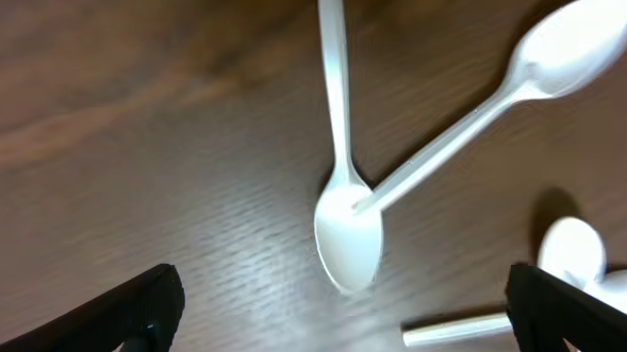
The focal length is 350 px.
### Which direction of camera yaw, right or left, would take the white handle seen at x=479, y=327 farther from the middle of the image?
Left.

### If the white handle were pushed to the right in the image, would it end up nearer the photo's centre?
No.

